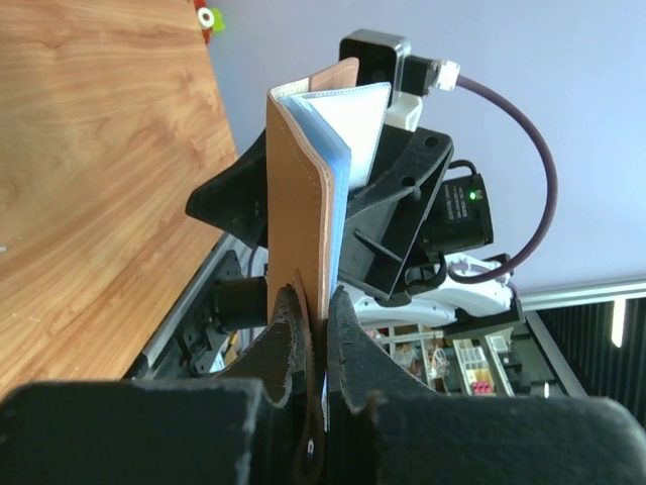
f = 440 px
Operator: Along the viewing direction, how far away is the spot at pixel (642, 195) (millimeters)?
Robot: 736 millimeters.
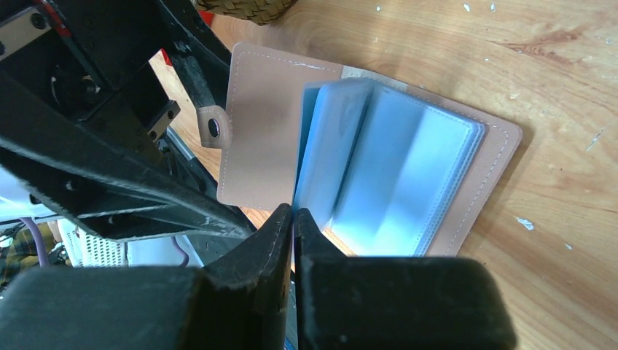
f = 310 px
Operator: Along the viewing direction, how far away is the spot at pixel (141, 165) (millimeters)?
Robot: 130 millimeters.
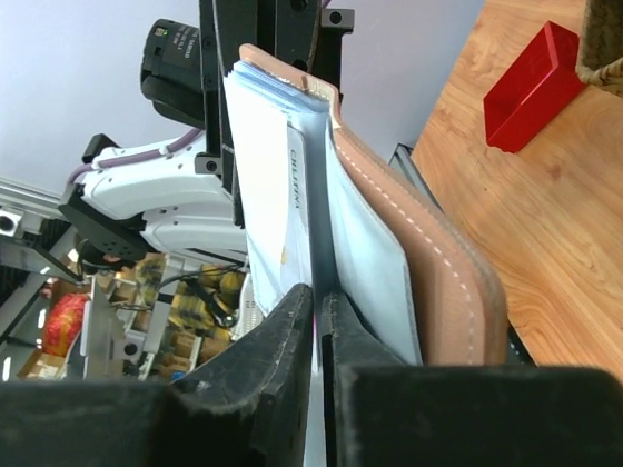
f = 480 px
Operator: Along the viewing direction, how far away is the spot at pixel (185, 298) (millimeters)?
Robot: 1629 millimeters.
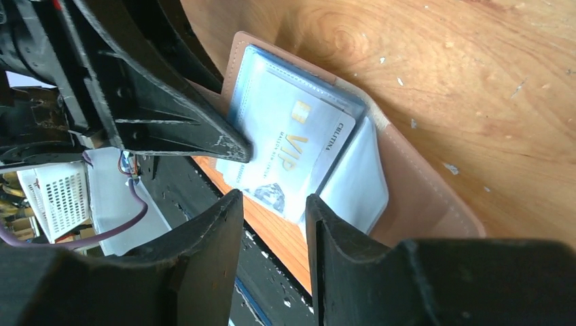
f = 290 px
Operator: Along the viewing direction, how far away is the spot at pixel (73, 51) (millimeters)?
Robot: 148 millimeters.
